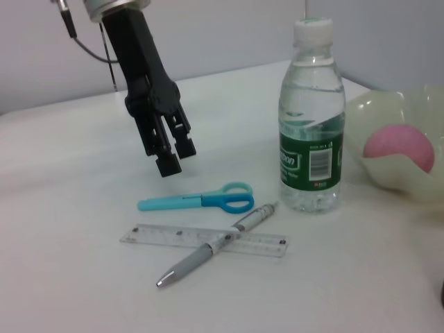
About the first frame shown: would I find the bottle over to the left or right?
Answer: Right
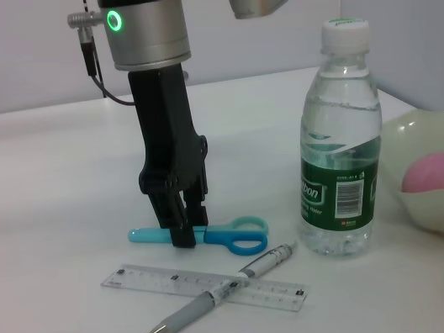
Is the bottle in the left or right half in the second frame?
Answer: Right
